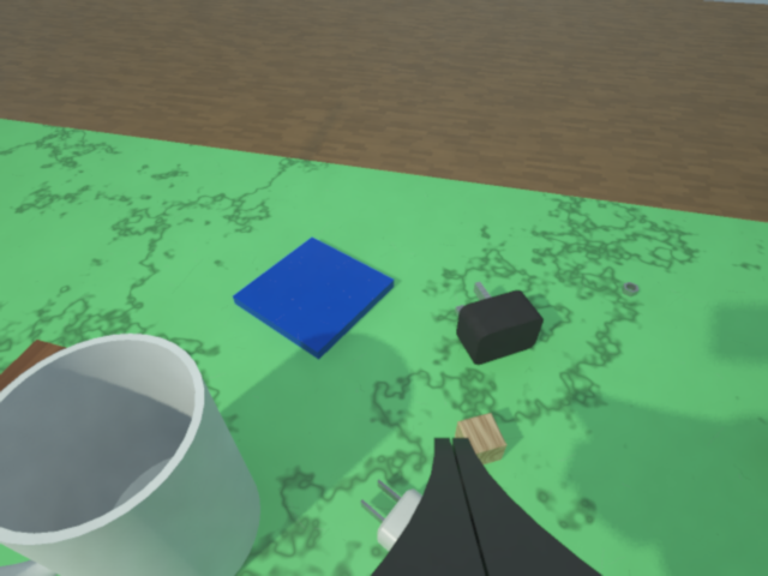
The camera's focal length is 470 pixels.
Operator: Q: how far are the fingertips from the cube near (483,437)?
Robot: approx 0.11 m
Operator: For alignment with the mug, is a rightward move of the end effector required? Answer yes or no.
Robot: no
Operator: The nut: nearer than 0.3 m to the end effector's fingertips? Answer yes or no.
Robot: yes
Operator: What translation, sideways and vertical only, points the jaws at the tile near (315,295)?
Robot: Translate 0.08 m left and 0.00 m up.
Operator: What is the up/down distance the TCP must travel in the tool frame to align with the mug?
Robot: About 0.04 m down.
Operator: Looking down the gripper's axis, how far ahead of the tips is the plug near (497,325)?
Robot: It's 0.14 m.
Operator: Relative to my fingertips, how far to the side is point (558,520)?
Robot: Looks like 0.06 m right.
